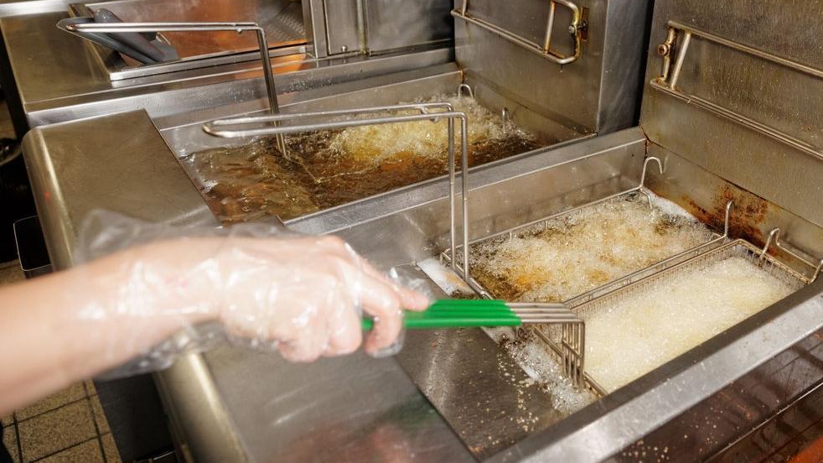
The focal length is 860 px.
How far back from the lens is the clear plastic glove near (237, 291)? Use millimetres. Somewhere near 592 mm.
